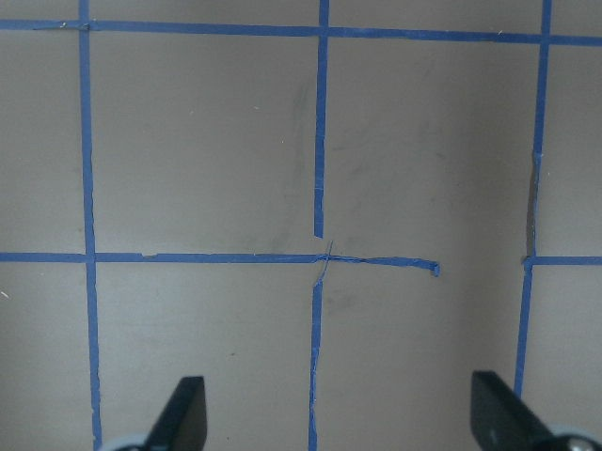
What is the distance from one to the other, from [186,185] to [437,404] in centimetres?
37.8

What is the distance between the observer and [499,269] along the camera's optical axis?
1.601 feet

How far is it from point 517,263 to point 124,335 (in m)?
0.444

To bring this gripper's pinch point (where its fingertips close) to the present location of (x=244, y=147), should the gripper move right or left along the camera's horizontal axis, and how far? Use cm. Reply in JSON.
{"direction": "left", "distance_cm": 7.3}

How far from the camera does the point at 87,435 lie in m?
0.494

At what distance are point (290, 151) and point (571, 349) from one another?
0.396 meters

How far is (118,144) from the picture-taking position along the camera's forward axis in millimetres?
453

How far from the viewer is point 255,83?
45.1cm

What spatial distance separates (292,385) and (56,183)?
33.6 centimetres

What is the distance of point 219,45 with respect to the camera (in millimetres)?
444

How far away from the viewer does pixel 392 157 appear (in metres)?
0.467

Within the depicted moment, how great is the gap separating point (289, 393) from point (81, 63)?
41.6 cm

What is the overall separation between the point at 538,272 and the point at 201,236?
376 millimetres

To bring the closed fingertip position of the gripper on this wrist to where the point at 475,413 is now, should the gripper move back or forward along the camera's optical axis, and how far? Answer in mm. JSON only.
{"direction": "back", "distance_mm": 18}

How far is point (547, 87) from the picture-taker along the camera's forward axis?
1.521 ft

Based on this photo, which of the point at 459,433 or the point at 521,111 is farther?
the point at 459,433

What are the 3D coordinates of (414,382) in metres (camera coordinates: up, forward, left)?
(-0.179, 0.502, -0.129)

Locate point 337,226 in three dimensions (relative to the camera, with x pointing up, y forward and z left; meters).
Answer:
(0.000, 0.474, -0.038)

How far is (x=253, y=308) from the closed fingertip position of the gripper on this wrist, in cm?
33.0

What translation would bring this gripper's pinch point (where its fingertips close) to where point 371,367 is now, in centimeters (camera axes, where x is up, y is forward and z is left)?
(-10.3, 33.7, -6.6)

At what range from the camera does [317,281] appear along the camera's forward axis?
0.481 metres

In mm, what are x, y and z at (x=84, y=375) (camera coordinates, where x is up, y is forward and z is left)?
(-165, 484, 243)

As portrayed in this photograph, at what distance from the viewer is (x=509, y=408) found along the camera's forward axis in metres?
0.120

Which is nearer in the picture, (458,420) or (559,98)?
(559,98)
